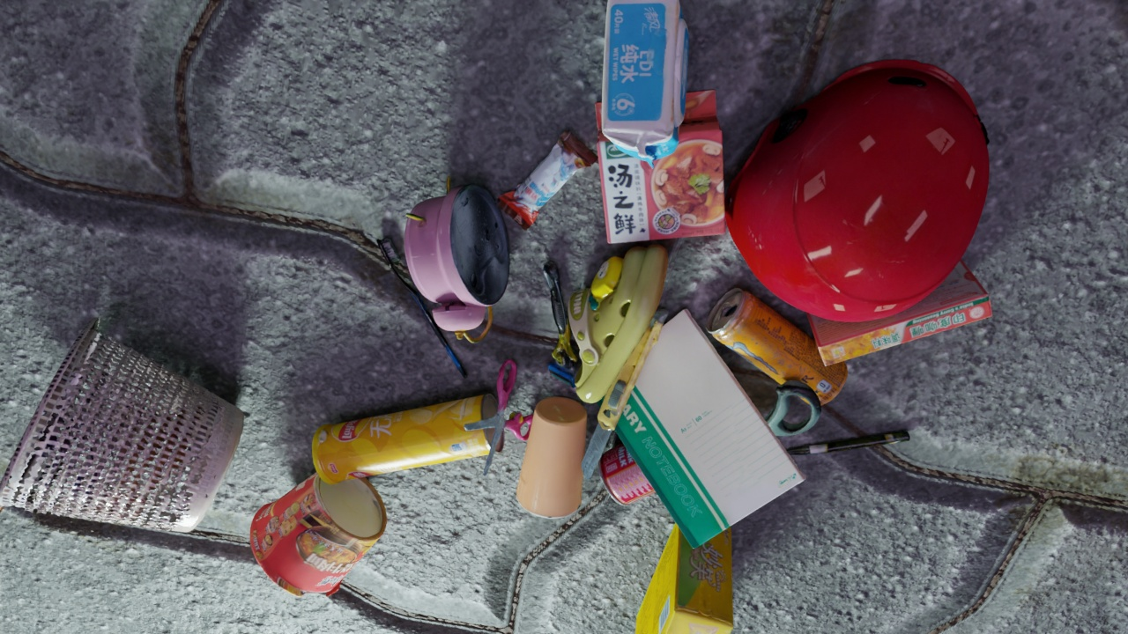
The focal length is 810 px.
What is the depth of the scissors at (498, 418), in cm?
88.8
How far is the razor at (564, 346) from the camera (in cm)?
86.3
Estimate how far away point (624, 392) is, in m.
0.87
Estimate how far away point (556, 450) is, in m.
0.89
